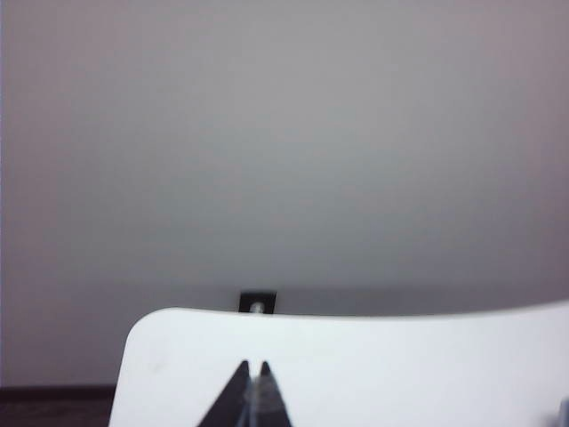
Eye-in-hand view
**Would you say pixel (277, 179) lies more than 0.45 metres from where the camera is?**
Yes

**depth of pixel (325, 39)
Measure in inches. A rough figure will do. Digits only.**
27

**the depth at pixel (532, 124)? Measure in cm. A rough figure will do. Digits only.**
82

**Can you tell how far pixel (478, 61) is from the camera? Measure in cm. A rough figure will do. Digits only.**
74

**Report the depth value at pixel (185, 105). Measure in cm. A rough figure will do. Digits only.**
72

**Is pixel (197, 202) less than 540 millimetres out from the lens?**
No

